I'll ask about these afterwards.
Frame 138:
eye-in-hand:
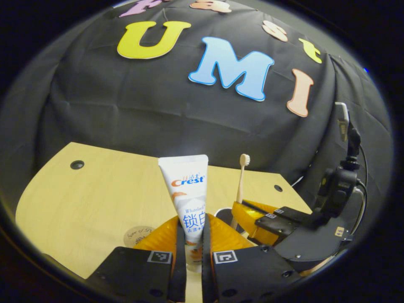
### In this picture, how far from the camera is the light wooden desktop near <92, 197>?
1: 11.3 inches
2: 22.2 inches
1

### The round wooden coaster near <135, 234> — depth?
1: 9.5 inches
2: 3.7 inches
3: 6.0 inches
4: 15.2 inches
1

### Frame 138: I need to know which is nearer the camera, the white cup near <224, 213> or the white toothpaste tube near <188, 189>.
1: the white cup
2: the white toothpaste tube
2

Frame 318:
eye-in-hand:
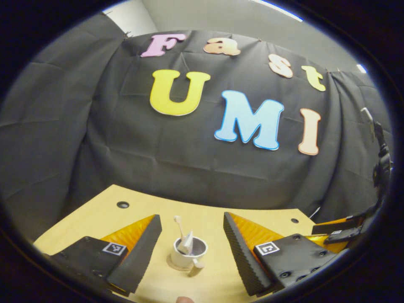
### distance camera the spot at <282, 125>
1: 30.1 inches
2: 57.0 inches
1

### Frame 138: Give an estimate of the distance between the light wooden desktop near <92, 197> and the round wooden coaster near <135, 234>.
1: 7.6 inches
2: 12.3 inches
1

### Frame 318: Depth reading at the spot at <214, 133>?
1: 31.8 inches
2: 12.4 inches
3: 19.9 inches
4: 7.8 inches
1

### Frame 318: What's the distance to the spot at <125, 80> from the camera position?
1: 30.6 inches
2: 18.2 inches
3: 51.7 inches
1

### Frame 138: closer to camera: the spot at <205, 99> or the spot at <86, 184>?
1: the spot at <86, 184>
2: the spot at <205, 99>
1

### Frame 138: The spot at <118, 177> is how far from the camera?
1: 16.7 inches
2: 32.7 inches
1

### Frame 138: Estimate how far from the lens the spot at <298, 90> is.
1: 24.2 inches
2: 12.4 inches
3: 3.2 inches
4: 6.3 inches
1

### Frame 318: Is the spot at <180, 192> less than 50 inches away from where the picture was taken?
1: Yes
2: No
1

